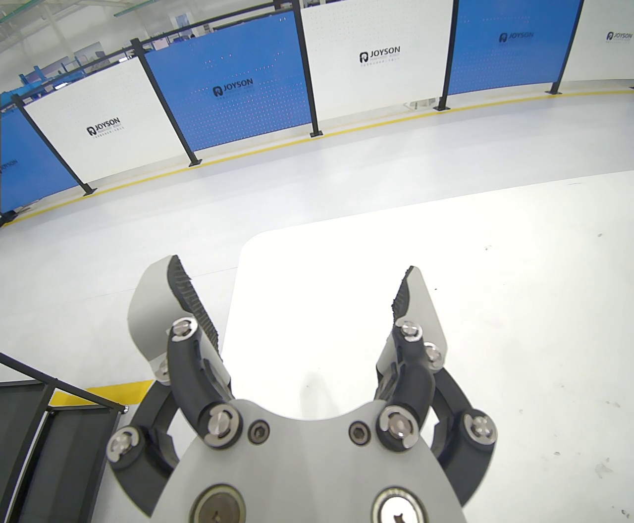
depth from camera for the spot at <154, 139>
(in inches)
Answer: Roughly 96.9 in.
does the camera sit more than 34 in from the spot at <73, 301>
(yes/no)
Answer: yes
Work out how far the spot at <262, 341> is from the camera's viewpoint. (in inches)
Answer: It's roughly 11.8 in from the lens.
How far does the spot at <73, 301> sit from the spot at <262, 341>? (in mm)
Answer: Straight line: 1938 mm.
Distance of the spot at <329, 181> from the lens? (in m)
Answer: Depth: 1.921 m.
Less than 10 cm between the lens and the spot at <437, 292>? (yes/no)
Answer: no
